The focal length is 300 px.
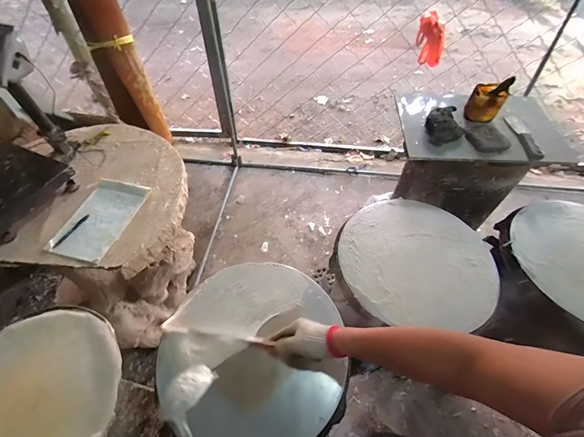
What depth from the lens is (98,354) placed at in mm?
622

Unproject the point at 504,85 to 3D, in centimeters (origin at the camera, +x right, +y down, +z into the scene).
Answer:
(62.8, -39.6, 88.0)

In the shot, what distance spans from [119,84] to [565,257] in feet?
7.840

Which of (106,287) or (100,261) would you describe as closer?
(100,261)

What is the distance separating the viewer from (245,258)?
171.5 cm

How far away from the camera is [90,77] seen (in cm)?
218.9

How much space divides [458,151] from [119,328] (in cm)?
137.2

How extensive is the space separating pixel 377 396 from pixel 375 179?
4.530 feet

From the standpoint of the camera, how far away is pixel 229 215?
1887mm

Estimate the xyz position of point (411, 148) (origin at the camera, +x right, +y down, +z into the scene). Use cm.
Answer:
(37.2, -21.7, 92.5)

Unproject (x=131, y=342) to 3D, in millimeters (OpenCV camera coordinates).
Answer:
(-657, 509, 1220)

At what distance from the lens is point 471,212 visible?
105.0 cm

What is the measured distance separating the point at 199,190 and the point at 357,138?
4.624 ft

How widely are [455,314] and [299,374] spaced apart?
0.384 m

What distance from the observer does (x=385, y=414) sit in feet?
4.169

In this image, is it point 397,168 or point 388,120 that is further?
point 388,120

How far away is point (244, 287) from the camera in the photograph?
2.303 ft

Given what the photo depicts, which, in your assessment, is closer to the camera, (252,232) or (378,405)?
(378,405)

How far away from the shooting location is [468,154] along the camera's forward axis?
0.912 meters

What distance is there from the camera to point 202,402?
2.020 ft

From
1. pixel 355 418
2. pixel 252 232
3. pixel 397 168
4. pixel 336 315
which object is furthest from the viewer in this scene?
pixel 397 168

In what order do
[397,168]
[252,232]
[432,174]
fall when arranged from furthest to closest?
1. [397,168]
2. [252,232]
3. [432,174]

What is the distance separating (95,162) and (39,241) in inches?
13.67
